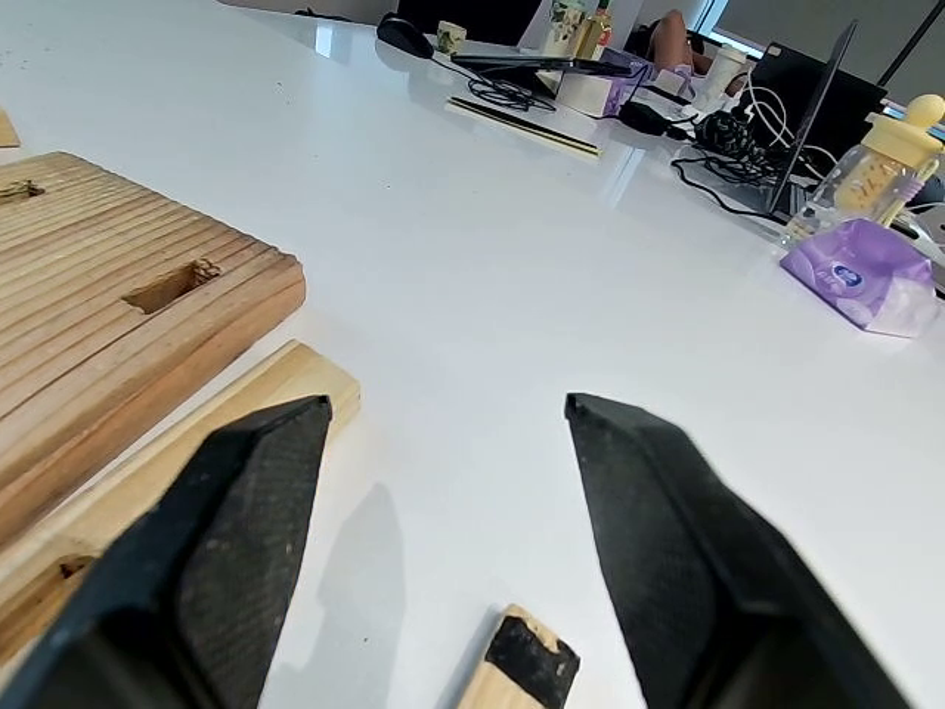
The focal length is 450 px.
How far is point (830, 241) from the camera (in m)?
0.46
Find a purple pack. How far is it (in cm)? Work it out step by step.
Location: (861, 266)
Endpoints: (820, 233), (929, 321)
Span in pixels = sqrt((929 - 820)^2 + (321 - 233)^2) = 140 px
Real span: about 13.2 cm
Distance from the camera = focal length * real span / span in pixels = 450 * 13.2 / 140 = 42.4 cm
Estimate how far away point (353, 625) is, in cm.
12.8
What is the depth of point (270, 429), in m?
0.08
